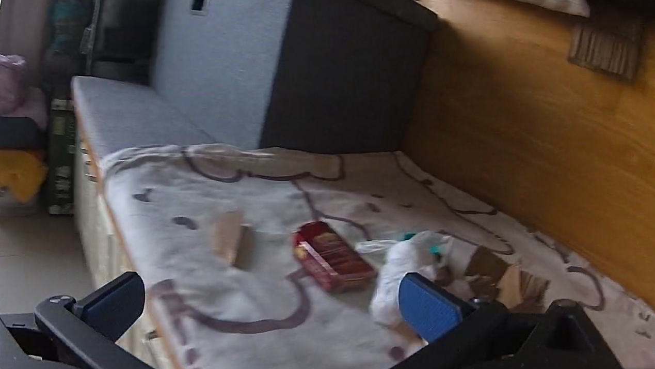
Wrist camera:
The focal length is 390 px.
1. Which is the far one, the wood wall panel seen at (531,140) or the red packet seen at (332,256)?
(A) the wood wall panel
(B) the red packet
(A)
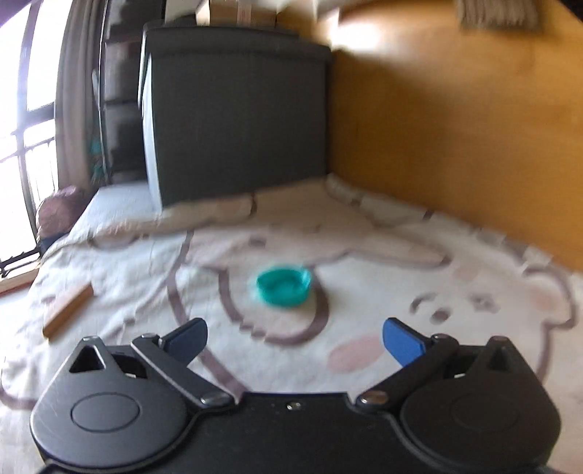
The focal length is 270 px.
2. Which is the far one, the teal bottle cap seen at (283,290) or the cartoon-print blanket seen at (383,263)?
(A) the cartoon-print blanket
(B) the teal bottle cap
(A)
